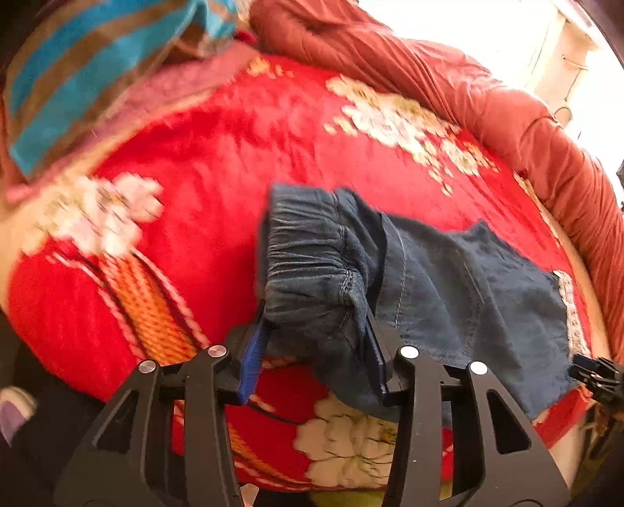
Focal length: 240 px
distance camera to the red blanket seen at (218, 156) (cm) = 22.1
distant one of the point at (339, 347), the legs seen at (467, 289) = legs seen at (467, 289)
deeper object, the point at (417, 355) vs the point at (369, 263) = point at (369, 263)
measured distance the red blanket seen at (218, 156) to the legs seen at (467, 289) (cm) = 26.1
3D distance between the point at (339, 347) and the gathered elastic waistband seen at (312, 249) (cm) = 4.8
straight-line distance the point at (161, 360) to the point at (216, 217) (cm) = 11.2
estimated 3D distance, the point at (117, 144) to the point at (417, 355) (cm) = 32.6
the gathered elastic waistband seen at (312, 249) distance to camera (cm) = 11.5
